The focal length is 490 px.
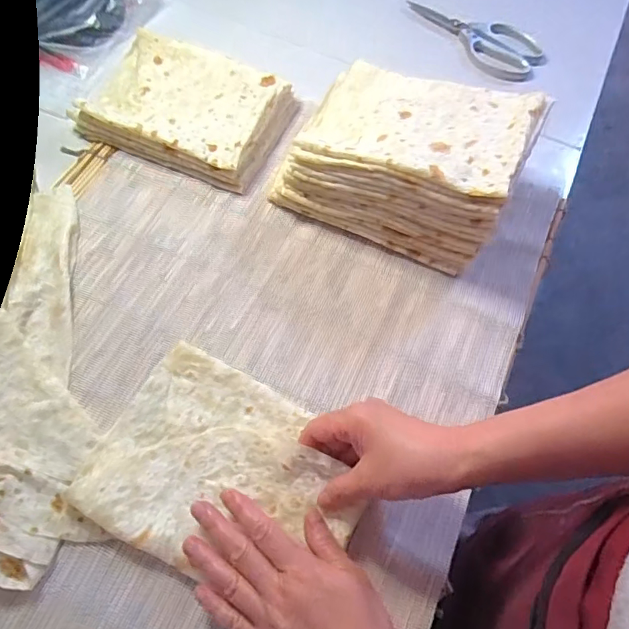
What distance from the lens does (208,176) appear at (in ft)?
1.784

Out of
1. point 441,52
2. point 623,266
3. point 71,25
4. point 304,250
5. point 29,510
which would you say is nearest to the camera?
point 29,510

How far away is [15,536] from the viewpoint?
1.263 feet

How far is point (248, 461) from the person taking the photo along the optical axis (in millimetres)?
429

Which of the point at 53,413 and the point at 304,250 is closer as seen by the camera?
the point at 53,413

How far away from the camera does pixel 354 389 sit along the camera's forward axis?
47.4 centimetres

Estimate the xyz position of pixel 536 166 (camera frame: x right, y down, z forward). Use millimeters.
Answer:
(276, -185, 611)

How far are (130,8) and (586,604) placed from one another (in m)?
0.763

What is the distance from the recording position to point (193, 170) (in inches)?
21.54

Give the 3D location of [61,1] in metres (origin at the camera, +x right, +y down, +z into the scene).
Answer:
(-0.317, -0.393, 0.614)

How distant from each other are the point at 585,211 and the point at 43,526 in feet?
5.890

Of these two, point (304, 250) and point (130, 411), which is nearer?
point (130, 411)

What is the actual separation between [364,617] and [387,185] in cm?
35.6

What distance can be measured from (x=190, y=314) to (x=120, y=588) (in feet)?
0.798

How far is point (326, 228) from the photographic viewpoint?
539mm

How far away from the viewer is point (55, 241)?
49.3 cm

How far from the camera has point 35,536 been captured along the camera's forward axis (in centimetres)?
39.0

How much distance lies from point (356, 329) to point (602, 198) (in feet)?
5.208

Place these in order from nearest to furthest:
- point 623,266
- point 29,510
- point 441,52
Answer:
point 29,510 → point 441,52 → point 623,266

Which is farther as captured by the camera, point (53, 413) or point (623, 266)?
point (623, 266)

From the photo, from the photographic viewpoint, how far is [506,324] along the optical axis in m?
0.503

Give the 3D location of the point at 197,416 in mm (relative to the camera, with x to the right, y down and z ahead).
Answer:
(-106, 92, 444)

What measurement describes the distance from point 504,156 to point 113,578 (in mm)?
491
